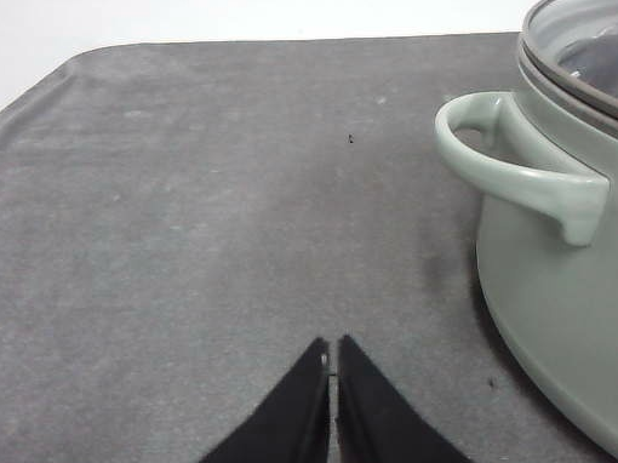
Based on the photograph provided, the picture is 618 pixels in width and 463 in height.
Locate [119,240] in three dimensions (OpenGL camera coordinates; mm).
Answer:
(-125, -6, -373)

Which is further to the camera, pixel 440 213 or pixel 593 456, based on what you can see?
pixel 440 213

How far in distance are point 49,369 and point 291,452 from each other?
24.4 centimetres

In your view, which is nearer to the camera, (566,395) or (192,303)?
(566,395)

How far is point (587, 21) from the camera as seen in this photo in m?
0.26

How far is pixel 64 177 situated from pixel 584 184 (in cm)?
40.0

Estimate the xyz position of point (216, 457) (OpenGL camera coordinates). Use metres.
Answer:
(-0.013, -0.032, -0.080)

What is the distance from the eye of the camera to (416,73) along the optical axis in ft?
1.97

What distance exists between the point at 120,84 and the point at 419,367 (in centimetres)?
50.4

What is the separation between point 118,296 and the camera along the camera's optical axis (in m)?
0.33

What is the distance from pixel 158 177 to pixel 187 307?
15.9cm

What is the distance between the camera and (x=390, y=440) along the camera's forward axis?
0.272ft

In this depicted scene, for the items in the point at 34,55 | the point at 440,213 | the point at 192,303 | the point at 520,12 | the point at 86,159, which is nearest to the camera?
the point at 192,303

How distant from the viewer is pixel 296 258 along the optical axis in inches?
13.52

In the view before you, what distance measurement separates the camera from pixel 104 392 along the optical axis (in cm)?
27.1

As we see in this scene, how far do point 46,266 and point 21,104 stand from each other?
1.006 ft

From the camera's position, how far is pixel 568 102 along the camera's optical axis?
0.17 meters

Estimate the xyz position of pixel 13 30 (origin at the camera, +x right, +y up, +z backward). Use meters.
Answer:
(-0.378, 0.258, -0.729)

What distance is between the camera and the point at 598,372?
0.612ft

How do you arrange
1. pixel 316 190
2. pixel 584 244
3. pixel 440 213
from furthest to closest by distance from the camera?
pixel 316 190
pixel 440 213
pixel 584 244

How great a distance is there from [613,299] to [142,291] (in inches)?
9.86

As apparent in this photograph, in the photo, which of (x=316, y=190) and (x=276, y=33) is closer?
(x=316, y=190)

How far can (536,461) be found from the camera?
223 millimetres
